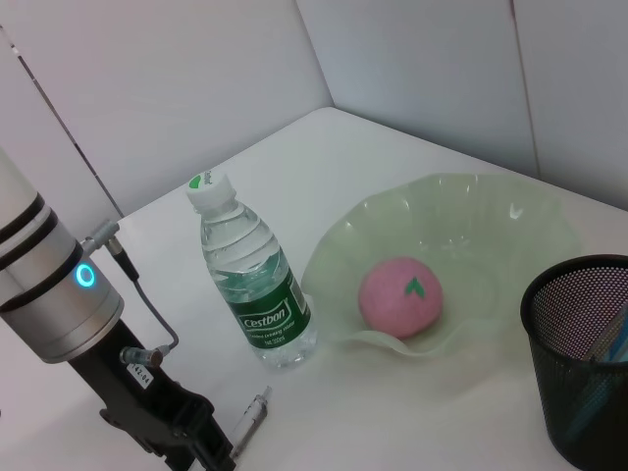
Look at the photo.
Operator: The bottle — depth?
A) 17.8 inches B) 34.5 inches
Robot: A
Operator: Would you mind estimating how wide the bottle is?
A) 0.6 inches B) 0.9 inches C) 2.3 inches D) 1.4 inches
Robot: C
